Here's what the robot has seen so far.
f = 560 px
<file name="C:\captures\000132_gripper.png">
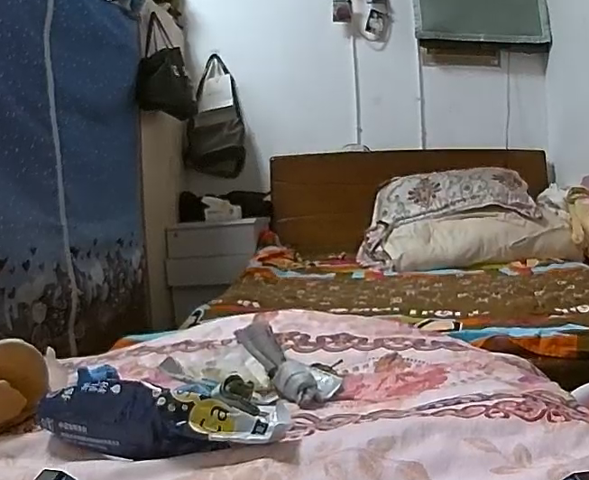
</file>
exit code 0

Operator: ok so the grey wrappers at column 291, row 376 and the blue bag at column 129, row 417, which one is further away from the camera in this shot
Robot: the grey wrappers
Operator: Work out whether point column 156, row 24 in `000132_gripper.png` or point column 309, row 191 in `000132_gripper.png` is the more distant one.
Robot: point column 309, row 191 in `000132_gripper.png`
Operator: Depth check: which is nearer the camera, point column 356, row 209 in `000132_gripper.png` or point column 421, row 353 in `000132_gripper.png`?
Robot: point column 421, row 353 in `000132_gripper.png`
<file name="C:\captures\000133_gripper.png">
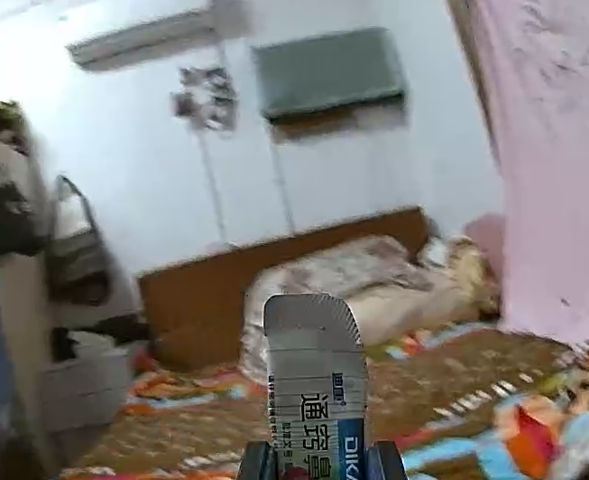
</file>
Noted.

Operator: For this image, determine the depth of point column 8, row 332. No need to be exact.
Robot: approximately 6 feet
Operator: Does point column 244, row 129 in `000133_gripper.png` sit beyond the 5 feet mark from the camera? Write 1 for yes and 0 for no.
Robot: 1
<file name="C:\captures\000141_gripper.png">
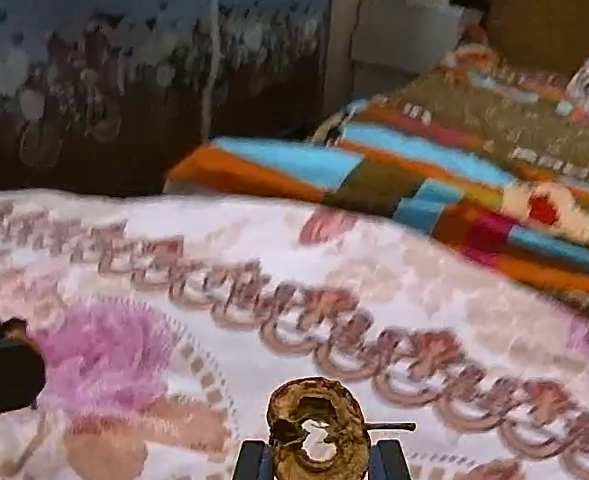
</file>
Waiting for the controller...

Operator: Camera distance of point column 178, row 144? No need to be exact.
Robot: approximately 4 feet
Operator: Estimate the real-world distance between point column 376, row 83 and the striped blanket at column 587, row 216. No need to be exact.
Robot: approximately 5 feet
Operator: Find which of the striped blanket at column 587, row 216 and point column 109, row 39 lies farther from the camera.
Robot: point column 109, row 39
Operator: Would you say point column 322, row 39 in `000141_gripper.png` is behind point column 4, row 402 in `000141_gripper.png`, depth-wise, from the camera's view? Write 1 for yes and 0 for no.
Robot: 1
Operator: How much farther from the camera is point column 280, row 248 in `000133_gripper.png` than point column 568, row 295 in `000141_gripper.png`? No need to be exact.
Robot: 7 feet
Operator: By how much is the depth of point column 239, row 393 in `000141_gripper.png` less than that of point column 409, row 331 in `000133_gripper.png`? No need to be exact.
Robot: 6 feet
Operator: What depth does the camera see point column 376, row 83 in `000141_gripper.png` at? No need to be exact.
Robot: approximately 7 feet
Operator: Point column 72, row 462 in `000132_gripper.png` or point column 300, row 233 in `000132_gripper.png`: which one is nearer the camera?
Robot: point column 72, row 462 in `000132_gripper.png`
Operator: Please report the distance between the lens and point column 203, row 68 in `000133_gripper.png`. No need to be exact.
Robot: approximately 9 feet
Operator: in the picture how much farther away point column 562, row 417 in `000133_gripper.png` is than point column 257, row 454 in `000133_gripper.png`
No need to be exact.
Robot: approximately 2 feet
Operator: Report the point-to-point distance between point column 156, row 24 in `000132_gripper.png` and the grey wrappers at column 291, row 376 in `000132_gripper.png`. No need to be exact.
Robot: approximately 8 feet
